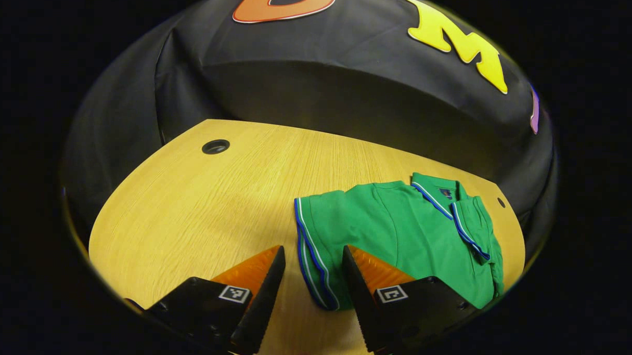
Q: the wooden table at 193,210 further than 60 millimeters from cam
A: yes
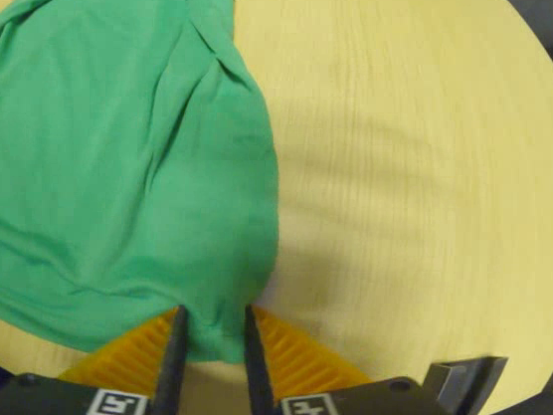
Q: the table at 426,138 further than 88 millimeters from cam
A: yes
